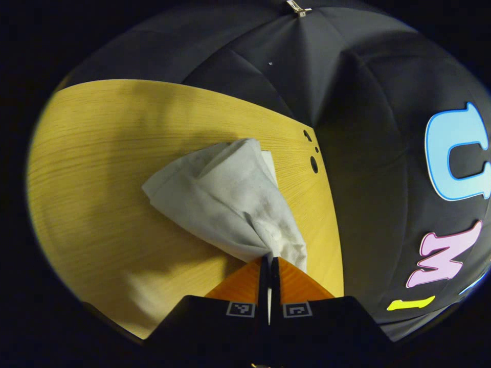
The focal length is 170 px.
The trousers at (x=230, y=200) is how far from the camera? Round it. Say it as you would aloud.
Fifteen centimetres

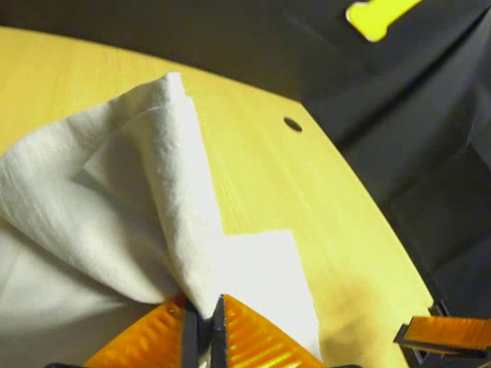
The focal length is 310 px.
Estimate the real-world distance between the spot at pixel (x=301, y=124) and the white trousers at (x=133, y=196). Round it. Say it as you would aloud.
Sixty-three centimetres

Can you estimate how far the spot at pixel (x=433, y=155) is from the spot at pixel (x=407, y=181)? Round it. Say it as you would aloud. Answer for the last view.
Fifteen centimetres

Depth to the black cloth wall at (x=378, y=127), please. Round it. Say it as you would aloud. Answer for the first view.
Thirty-two centimetres

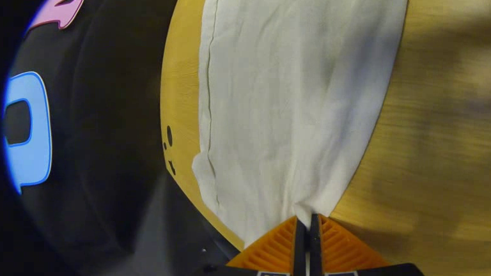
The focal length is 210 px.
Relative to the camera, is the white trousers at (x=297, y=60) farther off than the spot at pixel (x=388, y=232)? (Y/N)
Y

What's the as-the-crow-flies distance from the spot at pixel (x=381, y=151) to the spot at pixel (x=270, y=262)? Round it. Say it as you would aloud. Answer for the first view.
Forty-six centimetres

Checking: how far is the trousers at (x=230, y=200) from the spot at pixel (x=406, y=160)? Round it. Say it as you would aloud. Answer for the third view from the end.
Forty-seven centimetres

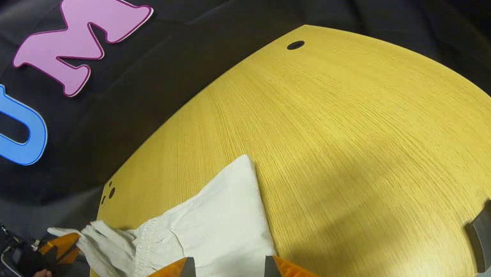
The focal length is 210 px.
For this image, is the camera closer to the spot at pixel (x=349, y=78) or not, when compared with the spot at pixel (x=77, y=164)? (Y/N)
Y

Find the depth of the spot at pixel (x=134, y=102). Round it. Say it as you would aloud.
Fifty-seven centimetres

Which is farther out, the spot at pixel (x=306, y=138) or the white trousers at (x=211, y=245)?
The spot at pixel (x=306, y=138)

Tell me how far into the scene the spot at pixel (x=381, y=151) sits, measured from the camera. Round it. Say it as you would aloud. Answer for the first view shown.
Thirty-four centimetres

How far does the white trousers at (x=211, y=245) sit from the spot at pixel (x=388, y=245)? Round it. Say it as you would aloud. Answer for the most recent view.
Twenty-one centimetres

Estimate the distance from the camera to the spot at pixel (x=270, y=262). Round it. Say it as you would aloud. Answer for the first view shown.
Twelve centimetres

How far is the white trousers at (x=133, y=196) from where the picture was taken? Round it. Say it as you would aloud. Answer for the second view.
Thirteen centimetres

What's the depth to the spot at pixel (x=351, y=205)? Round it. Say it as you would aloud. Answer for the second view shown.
Sixty centimetres

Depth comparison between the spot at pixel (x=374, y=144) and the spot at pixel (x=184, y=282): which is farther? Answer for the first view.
The spot at pixel (x=374, y=144)

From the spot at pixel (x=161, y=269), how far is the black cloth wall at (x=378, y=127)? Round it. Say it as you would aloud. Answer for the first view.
Fifty-six centimetres

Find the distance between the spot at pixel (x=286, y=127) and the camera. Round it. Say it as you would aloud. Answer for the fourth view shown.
Thirty-two centimetres

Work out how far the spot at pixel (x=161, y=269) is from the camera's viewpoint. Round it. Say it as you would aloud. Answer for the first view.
Eleven centimetres

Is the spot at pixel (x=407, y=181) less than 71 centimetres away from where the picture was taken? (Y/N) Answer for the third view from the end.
N

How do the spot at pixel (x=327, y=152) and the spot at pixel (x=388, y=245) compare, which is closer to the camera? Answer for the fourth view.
The spot at pixel (x=388, y=245)

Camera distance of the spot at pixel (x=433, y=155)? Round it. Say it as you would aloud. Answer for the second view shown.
Ninety-two centimetres

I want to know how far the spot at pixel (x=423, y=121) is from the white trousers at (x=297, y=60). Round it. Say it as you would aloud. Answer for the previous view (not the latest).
Nine centimetres

